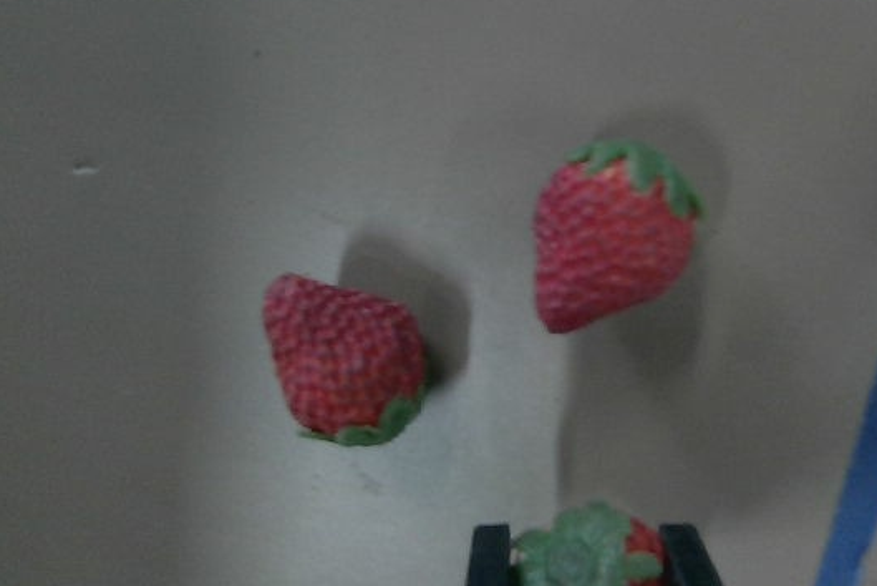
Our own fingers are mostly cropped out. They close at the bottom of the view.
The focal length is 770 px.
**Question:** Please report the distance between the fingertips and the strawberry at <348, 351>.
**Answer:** 2.6 inches

